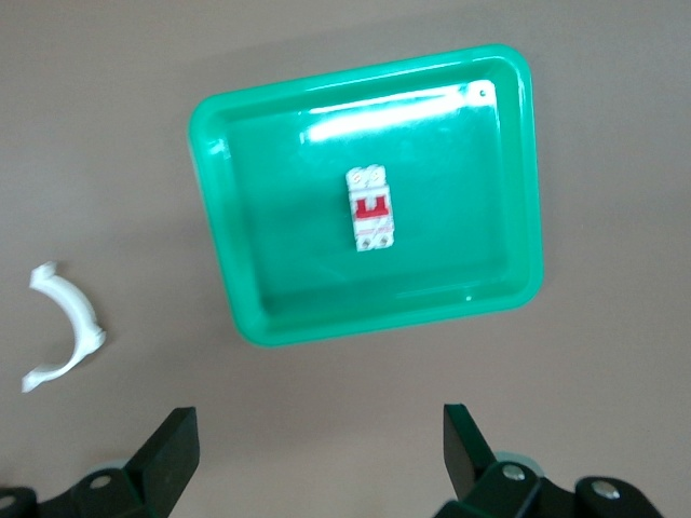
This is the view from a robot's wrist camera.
Q: How far does the green tray at pixel x=233, y=280 lie from the point of view of this shot? Give it in cm.
A: 44.3 cm
Q: Is a white curved clip visible? True or false?
A: true
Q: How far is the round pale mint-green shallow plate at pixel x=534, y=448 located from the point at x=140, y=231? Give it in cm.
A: I can't spot any round pale mint-green shallow plate.
